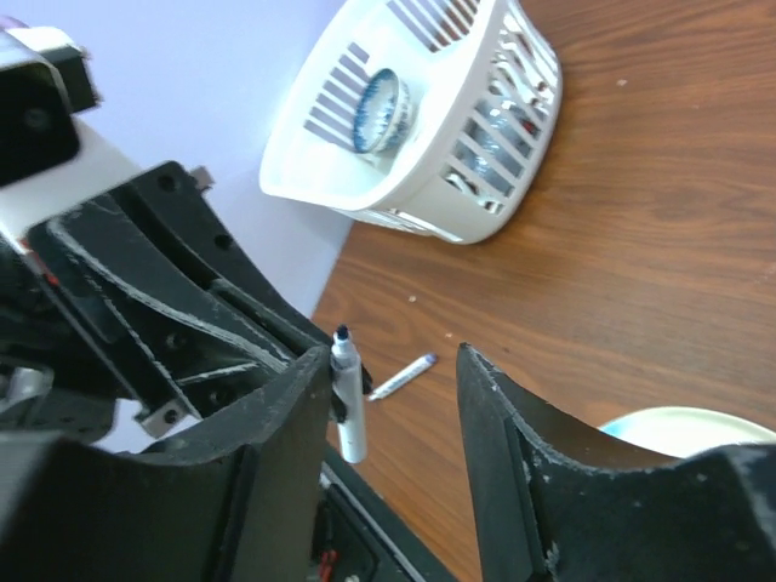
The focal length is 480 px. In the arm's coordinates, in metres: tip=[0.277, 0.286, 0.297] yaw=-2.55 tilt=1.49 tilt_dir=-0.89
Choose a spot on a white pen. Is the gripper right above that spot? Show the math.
White pen: pixel (424, 363)
Going straight down, the gripper lands at: (711, 483)
Gap right in the picture: about -0.237 m
Gap up in the picture: about 0.163 m
Picture right, in the arm's axes = (cos(yaw), sin(yaw)) = (cos(-2.55), sin(-2.55)) = (-0.830, -0.558)
Picture up, in the arm's axes = (-sin(yaw), cos(yaw)) = (0.558, -0.830)
Move = gap right * picture right + gap up * picture up = -0.237 * (-0.830, -0.558) + 0.163 * (0.558, -0.830) = (0.288, -0.003) m
Target = tip + move = (0.277, 0.286) + (0.288, -0.003) = (0.565, 0.283) m
Distance to move = sqrt(0.288^2 + (-0.003)^2) = 0.288 m
Lined up (within 0.02 m)? 0.288 >= 0.02, so no
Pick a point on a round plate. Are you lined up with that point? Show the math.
Round plate: pixel (677, 431)
Going straight down, the gripper lands at: (711, 483)
Gap right in the picture: about -0.007 m
Gap up in the picture: about 0.034 m
Picture right, in the arm's axes = (cos(yaw), sin(yaw)) = (cos(-2.55), sin(-2.55)) = (-0.830, -0.558)
Picture up, in the arm's axes = (-sin(yaw), cos(yaw)) = (0.558, -0.830)
Move = gap right * picture right + gap up * picture up = -0.007 * (-0.830, -0.558) + 0.034 * (0.558, -0.830) = (0.025, -0.024) m
Target = tip + move = (0.277, 0.286) + (0.025, -0.024) = (0.302, 0.262) m
Distance to move = sqrt(0.025^2 + (-0.024)^2) = 0.035 m
Lined up (within 0.02 m)? 0.035 >= 0.02, so no
